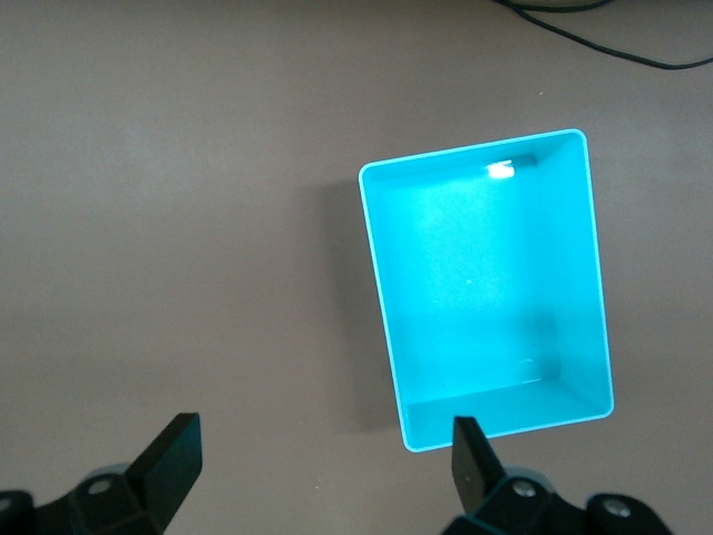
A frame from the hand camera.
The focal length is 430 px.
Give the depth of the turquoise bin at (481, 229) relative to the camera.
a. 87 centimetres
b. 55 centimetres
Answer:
b
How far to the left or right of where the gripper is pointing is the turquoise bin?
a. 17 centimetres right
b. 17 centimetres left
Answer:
a
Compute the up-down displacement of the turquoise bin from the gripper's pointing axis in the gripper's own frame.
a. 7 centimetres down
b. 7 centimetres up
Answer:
b
